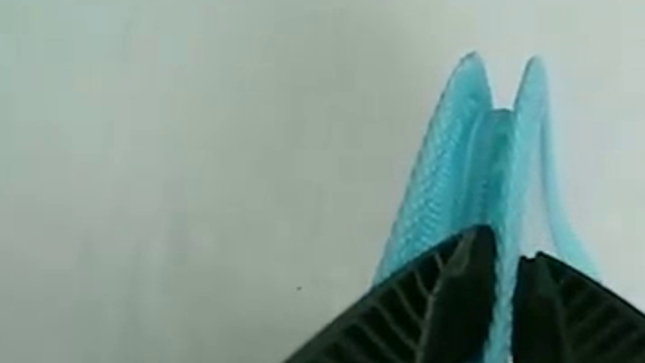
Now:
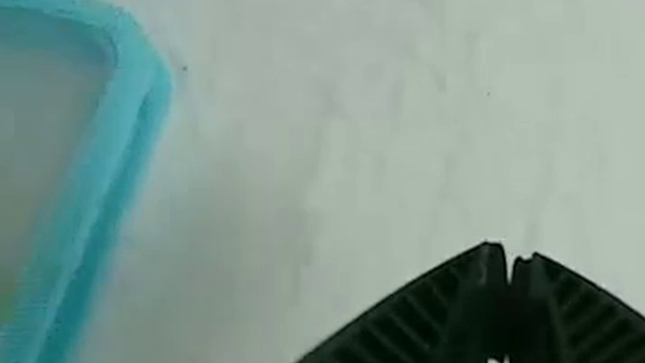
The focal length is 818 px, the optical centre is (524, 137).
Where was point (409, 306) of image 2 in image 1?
on the gripper
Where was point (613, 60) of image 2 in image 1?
out of view
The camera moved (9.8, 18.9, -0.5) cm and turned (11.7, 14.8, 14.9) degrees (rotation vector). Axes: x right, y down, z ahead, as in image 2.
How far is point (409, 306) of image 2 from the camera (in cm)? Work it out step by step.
Same point in image 1: it moves with the camera, so can't triangulate
Depth by eye ≈ 11.7 cm
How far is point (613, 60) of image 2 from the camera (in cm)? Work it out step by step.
Same point in image 1: out of view, so can't triangulate
Depth by eye ≈ 26.6 cm
